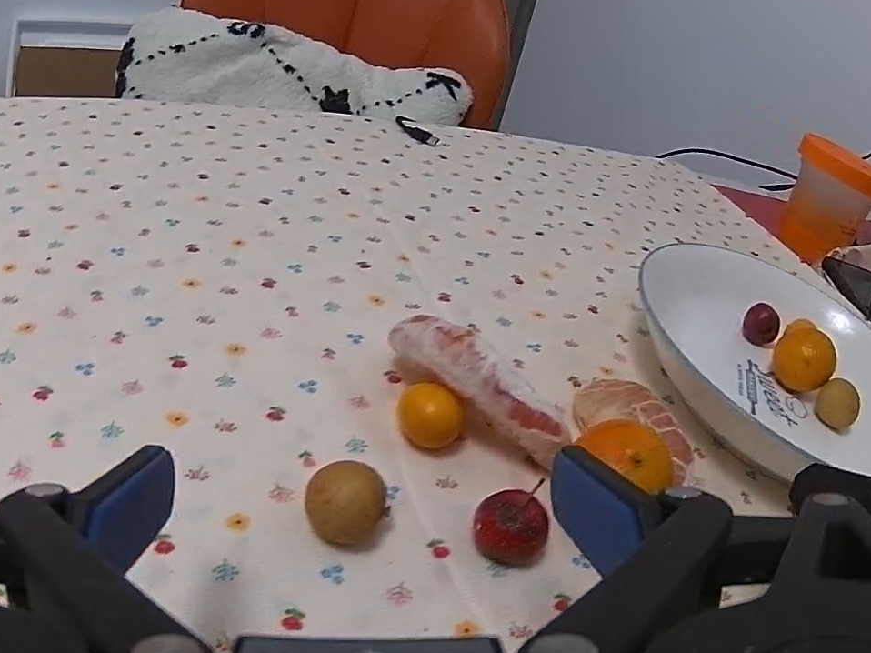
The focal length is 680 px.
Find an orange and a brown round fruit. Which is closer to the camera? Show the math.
Orange: at (430, 411), depth ≈ 24.3 cm
Brown round fruit: at (345, 497), depth ≈ 19.9 cm
Depths: 19.9 < 24.3
Closer: brown round fruit
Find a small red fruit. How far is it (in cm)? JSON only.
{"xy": [511, 522], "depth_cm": 20.6}
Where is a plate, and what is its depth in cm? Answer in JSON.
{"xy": [698, 292], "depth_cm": 36.9}
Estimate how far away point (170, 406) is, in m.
0.240
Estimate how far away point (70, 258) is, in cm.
30.2
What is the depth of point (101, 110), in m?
0.464
